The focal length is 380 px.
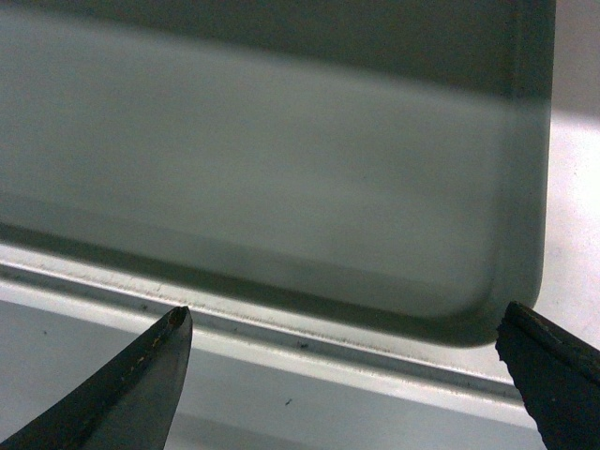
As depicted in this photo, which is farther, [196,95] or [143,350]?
[196,95]

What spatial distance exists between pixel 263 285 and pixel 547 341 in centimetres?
10.4

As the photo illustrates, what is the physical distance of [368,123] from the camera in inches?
7.11

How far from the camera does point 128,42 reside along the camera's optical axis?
198mm

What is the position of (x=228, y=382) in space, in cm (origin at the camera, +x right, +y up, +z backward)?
(-3.4, -6.6, -16.5)

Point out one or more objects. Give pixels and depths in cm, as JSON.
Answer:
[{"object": "shelf lip", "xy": [284, 358], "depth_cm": 15.3}]

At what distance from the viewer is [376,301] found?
155mm

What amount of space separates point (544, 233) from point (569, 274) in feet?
0.064

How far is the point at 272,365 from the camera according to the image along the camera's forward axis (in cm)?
15.5

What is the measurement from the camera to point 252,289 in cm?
15.8

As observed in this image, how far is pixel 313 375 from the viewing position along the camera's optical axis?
6.02 inches

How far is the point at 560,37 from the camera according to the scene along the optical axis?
191 mm

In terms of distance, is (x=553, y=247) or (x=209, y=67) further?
(x=209, y=67)

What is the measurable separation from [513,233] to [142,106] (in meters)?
0.186

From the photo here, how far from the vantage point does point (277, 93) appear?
0.613 ft

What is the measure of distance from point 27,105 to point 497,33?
0.805 ft

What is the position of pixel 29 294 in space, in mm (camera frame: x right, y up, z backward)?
(-122, -27, -165)
